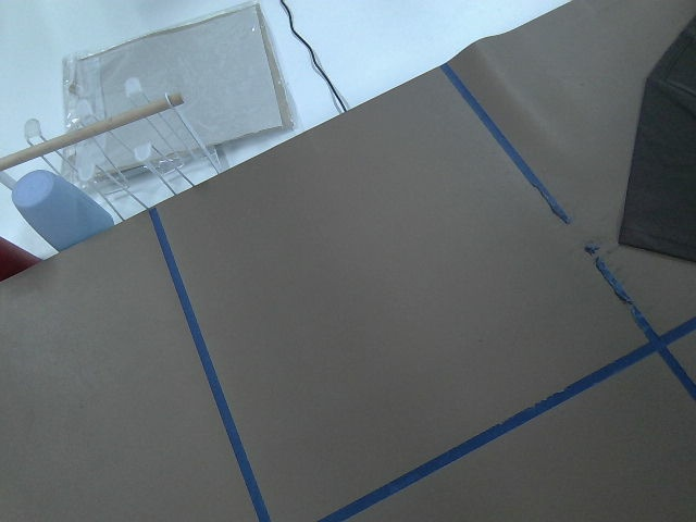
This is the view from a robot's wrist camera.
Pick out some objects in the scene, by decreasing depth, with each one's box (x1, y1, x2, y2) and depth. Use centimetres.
- clear plastic bag: [63, 2, 294, 170]; 81.0 cm
- red cup: [0, 237, 40, 281]; 62.8 cm
- light blue cup: [12, 170, 114, 251]; 59.4 cm
- black fabric: [619, 18, 696, 261]; 52.3 cm

